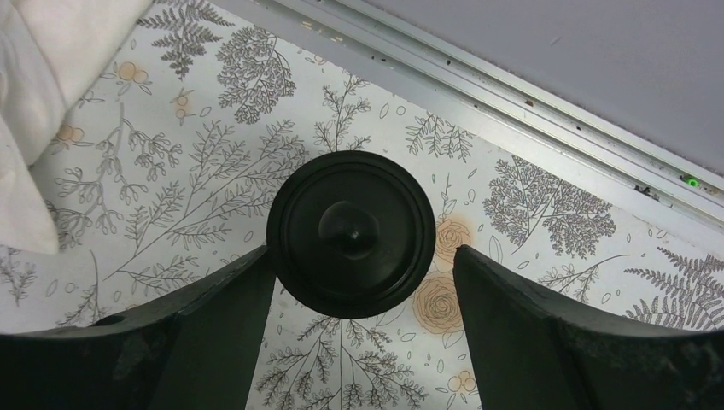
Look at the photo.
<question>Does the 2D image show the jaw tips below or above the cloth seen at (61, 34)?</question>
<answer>The jaw tips appear below the cloth seen at (61, 34) in the 2D image.</answer>
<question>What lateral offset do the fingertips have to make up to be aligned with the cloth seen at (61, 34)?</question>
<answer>For the cloth seen at (61, 34): 0.195 metres left.</answer>
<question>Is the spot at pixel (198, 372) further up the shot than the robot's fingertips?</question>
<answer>No.</answer>
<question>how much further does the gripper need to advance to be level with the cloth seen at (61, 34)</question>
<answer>0.155 metres in the pointing direction.</answer>
